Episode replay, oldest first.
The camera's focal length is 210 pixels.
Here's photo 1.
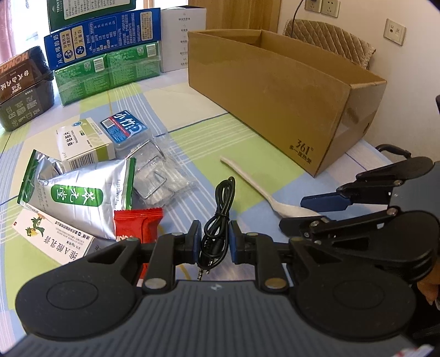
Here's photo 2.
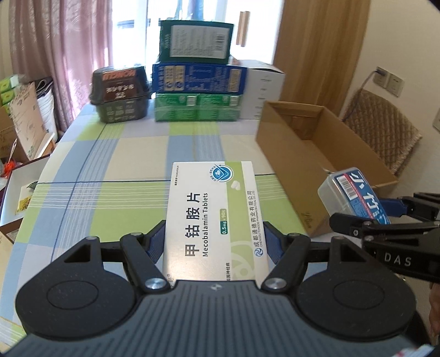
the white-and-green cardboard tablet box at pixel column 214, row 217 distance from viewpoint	141 mm.
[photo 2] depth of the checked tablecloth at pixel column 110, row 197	385 mm.
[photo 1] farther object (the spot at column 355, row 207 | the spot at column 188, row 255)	The spot at column 355, row 207.
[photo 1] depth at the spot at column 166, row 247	88 mm.
